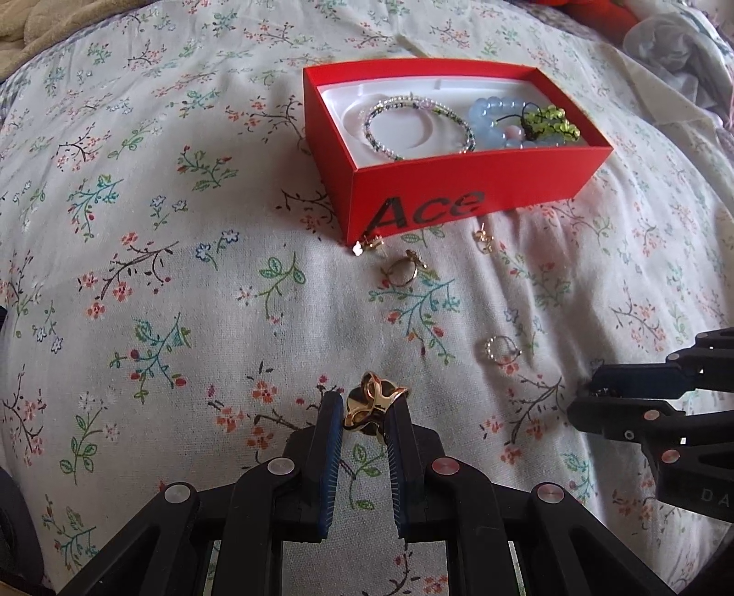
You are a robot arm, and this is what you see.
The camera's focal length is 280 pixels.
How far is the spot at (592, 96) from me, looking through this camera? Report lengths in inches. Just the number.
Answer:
13.4
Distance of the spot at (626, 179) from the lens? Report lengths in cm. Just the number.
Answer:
23.2
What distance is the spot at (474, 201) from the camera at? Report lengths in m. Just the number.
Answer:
0.177
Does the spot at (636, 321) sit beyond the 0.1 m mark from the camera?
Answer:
yes
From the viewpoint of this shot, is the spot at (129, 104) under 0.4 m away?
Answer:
yes
